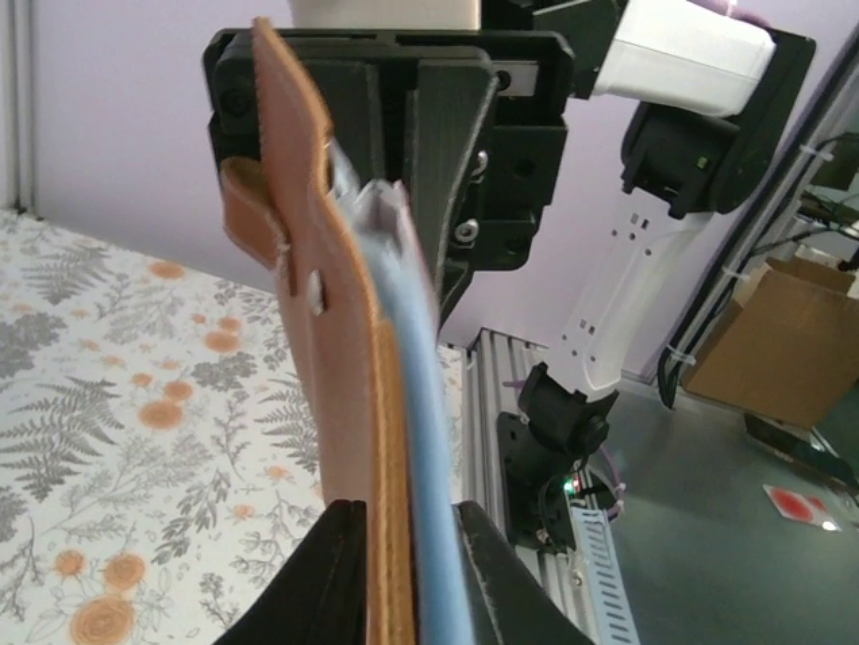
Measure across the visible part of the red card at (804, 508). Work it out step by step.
Actual size ≈ 9.0 cm
Edges: (771, 498), (834, 518)
Size in pixels = √((834 − 771)² + (518 − 498)²) = 66 px
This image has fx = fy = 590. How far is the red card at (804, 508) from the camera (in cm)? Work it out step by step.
Distance from the camera = focal length × actual size / size in pixels = 590 × 9.0 / 66 = 80.5 cm
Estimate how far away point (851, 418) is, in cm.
268.9
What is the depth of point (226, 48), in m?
0.15
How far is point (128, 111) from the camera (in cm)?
80.3
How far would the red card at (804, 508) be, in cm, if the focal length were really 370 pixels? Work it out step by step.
Distance from the camera = focal length × actual size / size in pixels = 370 × 9.0 / 66 = 50.5 cm
